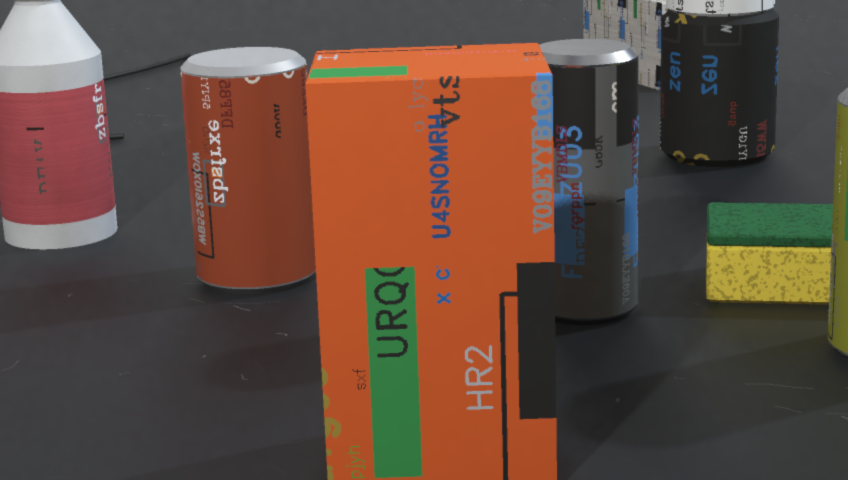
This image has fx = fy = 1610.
Prompt: I need the actual distance from the box at (435, 261) to point (180, 217), not the on-screen one.
Response: 44.2 cm

Prompt: Tell me the distance from the camera to the box at (435, 261).
Response: 58.8 cm

Prompt: In the actual world, the can at (249, 168) is how far from point (385, 344)?
Response: 25.6 cm

Prompt: How far away does point (34, 199) sit from the point where this was shot?
Response: 93.7 cm

